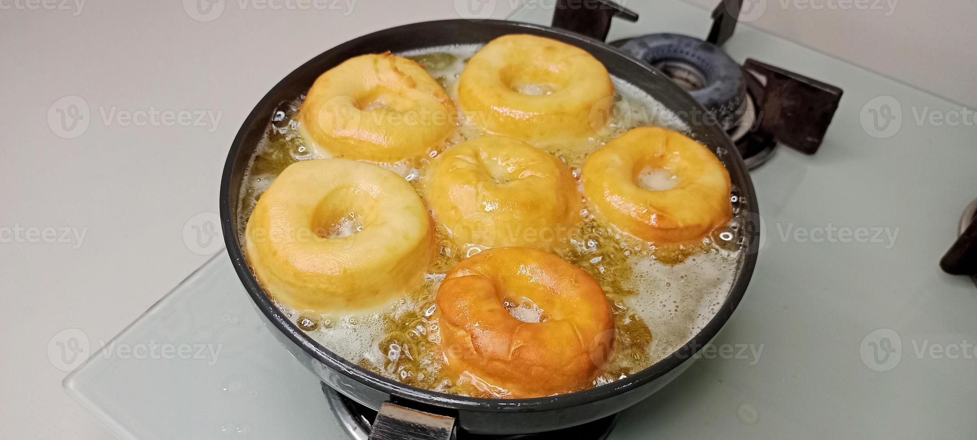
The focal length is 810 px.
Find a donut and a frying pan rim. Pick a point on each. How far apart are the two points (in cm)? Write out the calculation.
Donut: pixel (338, 237), depth ≈ 47.2 cm
Frying pan rim: pixel (451, 398), depth ≈ 36.6 cm
Difference across the image ≈ 10.0 cm
Depth difference = 47.2 - 36.6 = 10.6 cm
Total distance = sqrt(difference across the image^2 + depth difference^2) = sqrt(10.0^2 + 10.6^2) = 14.6 cm
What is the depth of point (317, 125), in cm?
50.3
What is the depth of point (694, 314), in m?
0.454
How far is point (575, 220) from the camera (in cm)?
49.3
